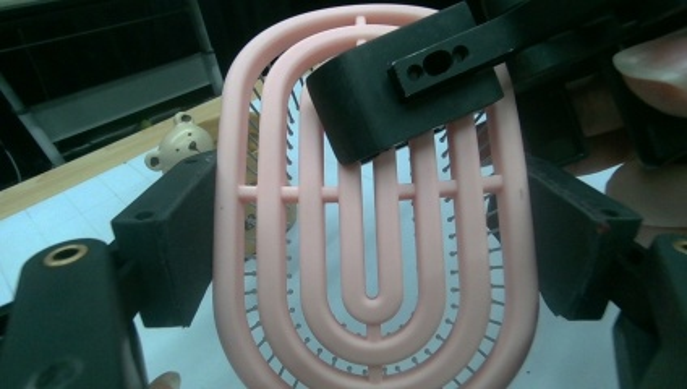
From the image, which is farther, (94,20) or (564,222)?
(94,20)

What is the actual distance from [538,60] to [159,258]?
87 millimetres

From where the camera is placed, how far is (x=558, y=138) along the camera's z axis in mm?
123

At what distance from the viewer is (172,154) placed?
180 mm

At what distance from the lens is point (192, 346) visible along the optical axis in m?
0.200

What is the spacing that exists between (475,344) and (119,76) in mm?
1866

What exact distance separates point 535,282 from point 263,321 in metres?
0.062

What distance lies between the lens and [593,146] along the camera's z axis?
12.4cm

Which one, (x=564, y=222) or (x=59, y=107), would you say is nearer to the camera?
(x=564, y=222)

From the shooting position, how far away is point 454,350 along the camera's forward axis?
7.8 cm

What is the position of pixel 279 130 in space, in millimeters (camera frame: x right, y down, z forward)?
(-15, -15, 83)

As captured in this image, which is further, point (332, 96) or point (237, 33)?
point (237, 33)

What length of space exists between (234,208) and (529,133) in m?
0.105

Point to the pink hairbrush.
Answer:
(373, 243)

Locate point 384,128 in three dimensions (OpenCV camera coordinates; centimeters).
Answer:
(0.9, -1.4, 7.4)

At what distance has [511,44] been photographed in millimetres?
67

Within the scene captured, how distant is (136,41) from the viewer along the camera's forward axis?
1541 mm

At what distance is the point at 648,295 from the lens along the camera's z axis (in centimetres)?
6.0
